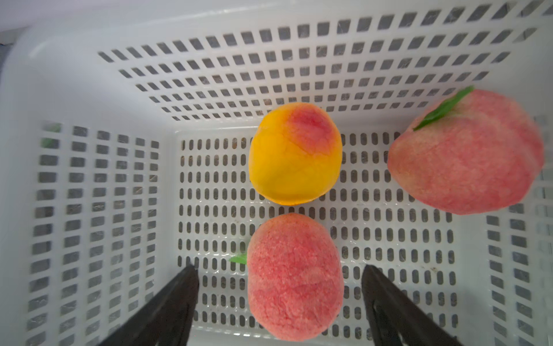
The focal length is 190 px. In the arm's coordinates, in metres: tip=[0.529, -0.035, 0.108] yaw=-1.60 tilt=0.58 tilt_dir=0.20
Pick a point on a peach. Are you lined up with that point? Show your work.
Peach: pixel (294, 276)
Where the gripper would land: (284, 261)
Offset right in the picture ~ 0.006 m
Offset up in the picture ~ -0.008 m
Picture right, in the arm's axes = (cos(yaw), sin(yaw)) = (cos(-1.60), sin(-1.60)) = (-0.029, -1.000)
Picture up, in the arm's axes = (-sin(yaw), cos(yaw)) = (1.000, -0.029)
Move = offset right * picture right + offset up * picture up = 0.006 * (-0.029, -1.000) + (-0.008) * (1.000, -0.029) = (-0.008, -0.006) m
New position = tip + move = (0.529, -0.035) + (-0.008, -0.006) = (0.521, -0.041) m
Length of the move = sqrt((-0.008)**2 + (-0.006)**2) = 0.010 m
Lined up (within 0.02 m)? 0.010 < 0.02, so yes
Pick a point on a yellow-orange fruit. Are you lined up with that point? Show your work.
Yellow-orange fruit: pixel (294, 154)
Where the gripper would land: (284, 261)
Offset right in the picture ~ 0.006 m
Offset up in the picture ~ 0.060 m
Picture right, in the arm's axes = (cos(yaw), sin(yaw)) = (cos(-1.60), sin(-1.60)) = (-0.029, -1.000)
Picture up, in the arm's axes = (-sin(yaw), cos(yaw)) = (1.000, -0.029)
Move = offset right * picture right + offset up * picture up = 0.006 * (-0.029, -1.000) + 0.060 * (1.000, -0.029) = (0.060, -0.008) m
New position = tip + move = (0.529, -0.035) + (0.060, -0.008) = (0.589, -0.043) m
Length of the move = sqrt(0.060**2 + (-0.008)**2) = 0.061 m
Lined up (within 0.02 m)? 0.061 >= 0.02, so no
